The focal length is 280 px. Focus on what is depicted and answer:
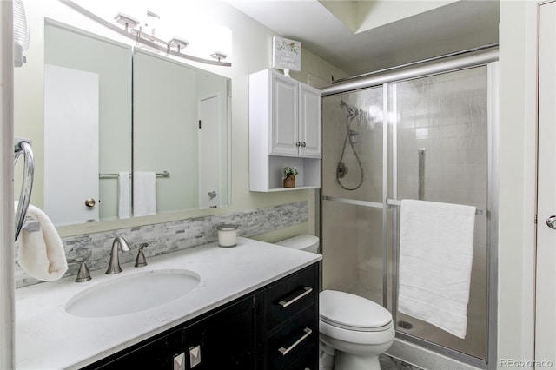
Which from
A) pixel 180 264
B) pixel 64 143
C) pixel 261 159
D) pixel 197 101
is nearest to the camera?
pixel 64 143

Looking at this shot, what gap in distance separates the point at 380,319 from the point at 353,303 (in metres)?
0.20

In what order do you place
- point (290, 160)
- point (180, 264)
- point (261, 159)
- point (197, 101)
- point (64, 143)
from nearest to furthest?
1. point (64, 143)
2. point (180, 264)
3. point (197, 101)
4. point (261, 159)
5. point (290, 160)

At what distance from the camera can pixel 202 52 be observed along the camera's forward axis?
152 centimetres

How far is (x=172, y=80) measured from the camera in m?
1.37

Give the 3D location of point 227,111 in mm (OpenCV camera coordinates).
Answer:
(-301, -435, 1649)

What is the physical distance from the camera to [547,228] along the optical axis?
1289mm

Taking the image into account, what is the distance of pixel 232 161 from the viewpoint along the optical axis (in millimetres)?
1729

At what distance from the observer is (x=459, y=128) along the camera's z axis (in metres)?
1.76

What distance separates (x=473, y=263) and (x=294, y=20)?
6.30 feet

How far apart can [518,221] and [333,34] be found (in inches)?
65.4

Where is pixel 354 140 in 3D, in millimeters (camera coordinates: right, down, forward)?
(627, -365, 2270)

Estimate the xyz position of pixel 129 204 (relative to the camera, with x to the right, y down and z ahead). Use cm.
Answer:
(-65, 9, 122)

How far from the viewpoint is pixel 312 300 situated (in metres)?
1.33

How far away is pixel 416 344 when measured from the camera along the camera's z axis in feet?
6.30

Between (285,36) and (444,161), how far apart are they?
4.71ft

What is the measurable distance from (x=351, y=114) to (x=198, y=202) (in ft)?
4.71

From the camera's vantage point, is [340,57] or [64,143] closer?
[64,143]

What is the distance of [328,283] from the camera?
248 cm

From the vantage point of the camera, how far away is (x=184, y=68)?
55.7 inches

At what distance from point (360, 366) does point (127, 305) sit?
126cm

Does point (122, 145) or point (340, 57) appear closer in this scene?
point (122, 145)

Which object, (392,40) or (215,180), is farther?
(392,40)
